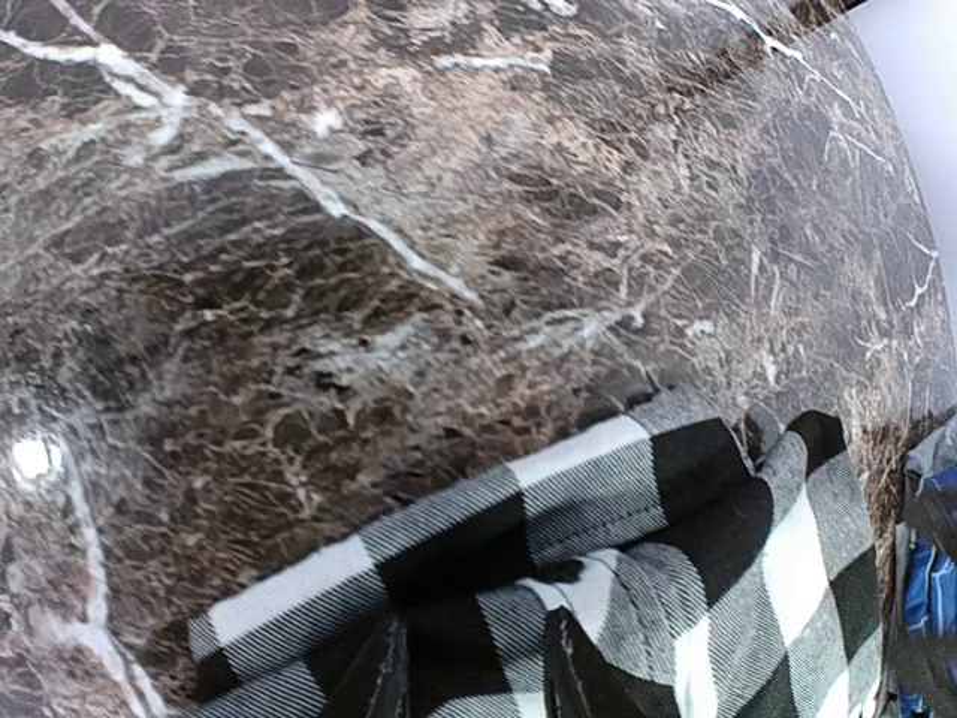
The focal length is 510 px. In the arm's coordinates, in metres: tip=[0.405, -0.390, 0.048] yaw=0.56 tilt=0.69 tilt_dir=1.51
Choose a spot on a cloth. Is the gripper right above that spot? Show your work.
Cloth: pixel (715, 575)
Where the gripper would land: (470, 627)
Error right in the picture ≈ 0.061 m
Error up in the picture ≈ 0.003 m
Picture right, in the arm's axes = (cos(yaw), sin(yaw)) = (cos(0.56), sin(0.56)) = (0.847, 0.531)
Picture up, in the arm's axes = (-sin(yaw), cos(yaw)) = (-0.531, 0.847)
Move = error right × picture right + error up × picture up = 0.061 × (0.847, 0.531) + 0.003 × (-0.531, 0.847) = (0.050, 0.035) m
Target = tip + move = (0.405, -0.390) + (0.050, 0.035) = (0.455, -0.355) m
Length of the move = √(0.050² + 0.035²) = 0.061 m
Lined up (within 0.02 m)? 0.061 ≥ 0.02, so no
